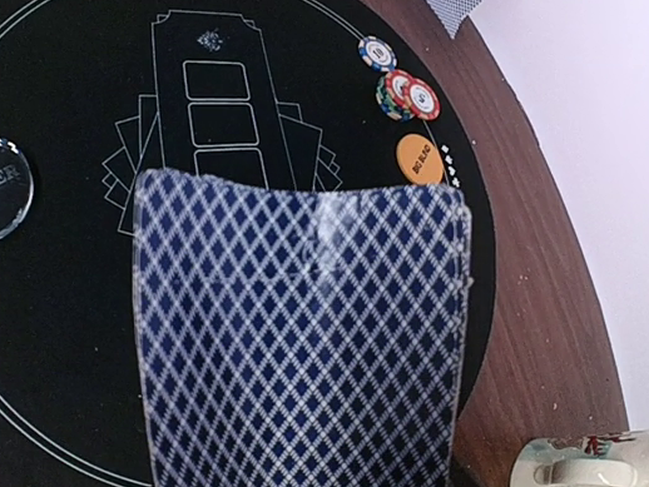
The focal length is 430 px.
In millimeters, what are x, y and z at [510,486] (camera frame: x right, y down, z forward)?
(166, 217, 313)

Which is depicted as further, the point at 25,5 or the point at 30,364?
the point at 25,5

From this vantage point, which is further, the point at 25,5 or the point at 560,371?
the point at 560,371

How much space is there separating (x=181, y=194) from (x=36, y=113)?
222 mm

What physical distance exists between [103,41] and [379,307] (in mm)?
275

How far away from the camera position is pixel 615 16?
0.347 meters

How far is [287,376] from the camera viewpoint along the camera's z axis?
0.066 metres

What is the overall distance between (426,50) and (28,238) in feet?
1.307

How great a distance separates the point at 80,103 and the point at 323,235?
23.2 centimetres

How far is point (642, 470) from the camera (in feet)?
0.699

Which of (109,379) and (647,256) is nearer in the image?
(109,379)

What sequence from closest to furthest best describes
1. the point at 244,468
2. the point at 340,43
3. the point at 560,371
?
the point at 244,468 → the point at 340,43 → the point at 560,371

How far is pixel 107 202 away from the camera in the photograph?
0.722 feet

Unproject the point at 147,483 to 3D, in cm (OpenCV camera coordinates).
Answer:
(-9.4, 13.1, 19.1)

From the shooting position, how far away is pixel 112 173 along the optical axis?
0.738 ft

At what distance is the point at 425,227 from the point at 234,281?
0.105ft

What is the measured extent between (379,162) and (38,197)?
241mm

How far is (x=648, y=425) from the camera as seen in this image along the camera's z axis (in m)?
0.425

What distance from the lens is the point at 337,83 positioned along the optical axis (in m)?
0.327

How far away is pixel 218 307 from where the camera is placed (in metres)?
0.063

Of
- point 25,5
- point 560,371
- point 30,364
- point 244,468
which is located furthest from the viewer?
point 560,371

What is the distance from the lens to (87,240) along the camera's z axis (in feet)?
0.688

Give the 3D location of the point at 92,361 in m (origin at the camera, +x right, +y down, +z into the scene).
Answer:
(-0.121, 0.064, 0.196)
